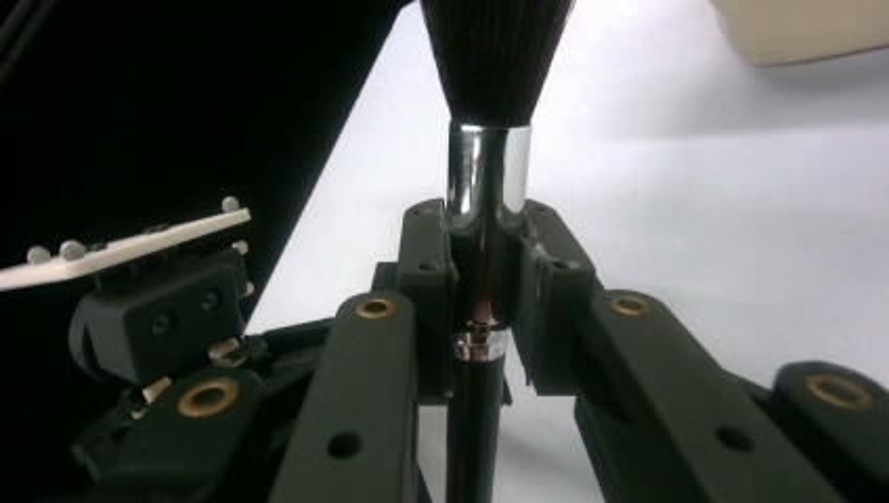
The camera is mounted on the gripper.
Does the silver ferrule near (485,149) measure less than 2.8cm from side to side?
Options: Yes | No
Yes
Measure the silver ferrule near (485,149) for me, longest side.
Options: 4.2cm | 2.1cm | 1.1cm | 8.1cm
4.2cm
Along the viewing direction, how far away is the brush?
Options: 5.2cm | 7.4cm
7.4cm
